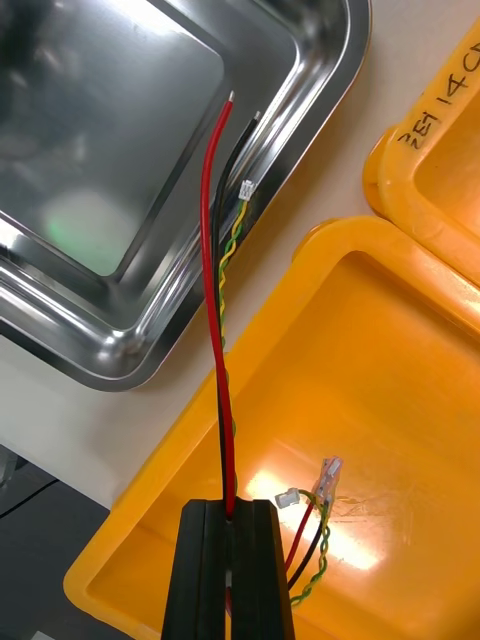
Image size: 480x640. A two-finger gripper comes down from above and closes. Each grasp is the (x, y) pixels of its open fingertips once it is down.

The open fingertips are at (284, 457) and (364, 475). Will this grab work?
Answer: No

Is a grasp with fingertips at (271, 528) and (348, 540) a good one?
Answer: Yes

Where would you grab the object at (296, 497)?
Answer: [[258, 507], [351, 509]]

